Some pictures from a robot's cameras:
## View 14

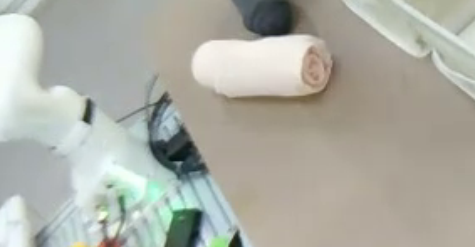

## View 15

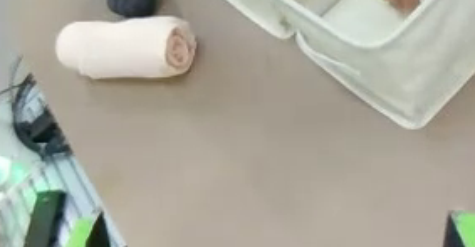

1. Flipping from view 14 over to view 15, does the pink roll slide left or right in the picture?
Left
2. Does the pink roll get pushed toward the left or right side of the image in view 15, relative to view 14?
Left
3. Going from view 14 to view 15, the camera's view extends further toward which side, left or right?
Right
